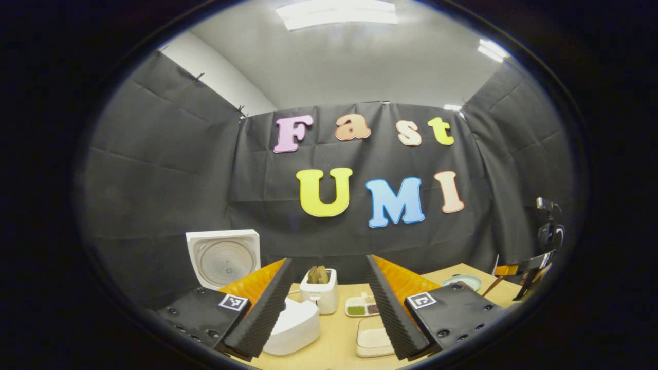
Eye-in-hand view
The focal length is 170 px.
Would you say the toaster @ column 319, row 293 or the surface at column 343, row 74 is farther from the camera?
The surface at column 343, row 74.
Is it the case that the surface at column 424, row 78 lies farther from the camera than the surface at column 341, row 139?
Yes.
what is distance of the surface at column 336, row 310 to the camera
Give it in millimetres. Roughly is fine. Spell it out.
Five hundred six millimetres.
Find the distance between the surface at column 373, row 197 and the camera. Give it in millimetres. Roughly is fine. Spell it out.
Nine hundred forty-two millimetres.
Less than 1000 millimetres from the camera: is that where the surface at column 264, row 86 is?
No.
